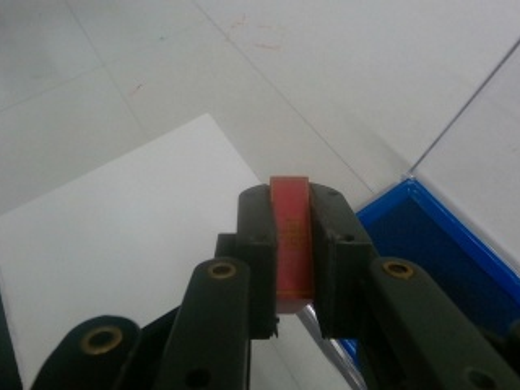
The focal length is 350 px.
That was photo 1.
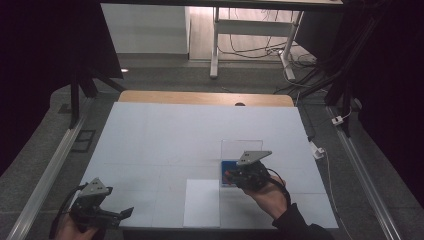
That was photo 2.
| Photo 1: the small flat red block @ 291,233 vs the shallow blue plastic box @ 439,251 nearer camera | small flat red block |
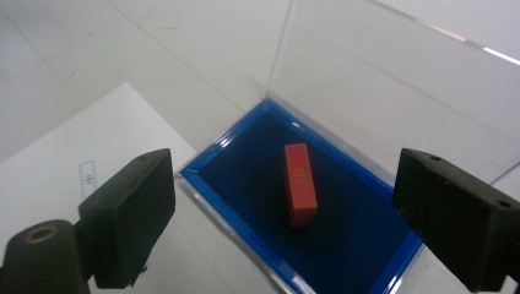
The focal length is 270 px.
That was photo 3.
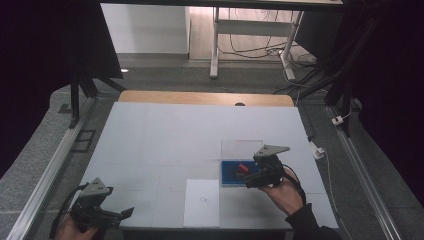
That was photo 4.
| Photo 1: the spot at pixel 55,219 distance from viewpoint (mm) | 199 |
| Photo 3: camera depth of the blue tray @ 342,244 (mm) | 144 |
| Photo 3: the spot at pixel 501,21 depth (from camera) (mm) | 255 |
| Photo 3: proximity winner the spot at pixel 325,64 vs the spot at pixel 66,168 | spot at pixel 66,168 |
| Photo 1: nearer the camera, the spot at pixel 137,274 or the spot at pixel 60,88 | spot at pixel 137,274 |
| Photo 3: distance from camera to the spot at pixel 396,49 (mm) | 224 |
